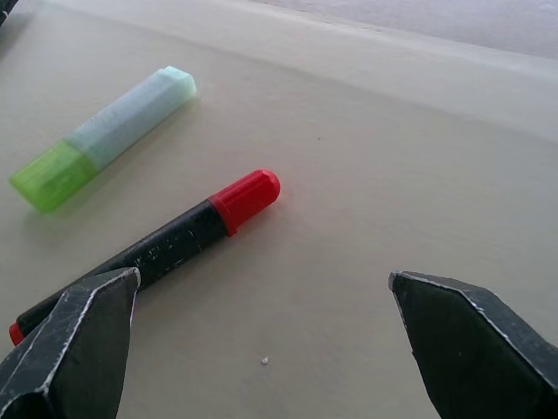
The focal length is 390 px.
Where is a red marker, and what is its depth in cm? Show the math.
Position in the image: (182, 238)
Opposite edges: (135, 244), (157, 279)
Size in pixels = sqrt((157 - 135)**2 + (279 - 244)**2) = 41 px
Physical size ~ 1.8 cm
Distance = focal length * physical size / size in pixels = 390 * 1.8 / 41 = 17.1 cm
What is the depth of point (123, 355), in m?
0.085
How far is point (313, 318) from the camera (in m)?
0.144
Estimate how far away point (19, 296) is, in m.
0.166
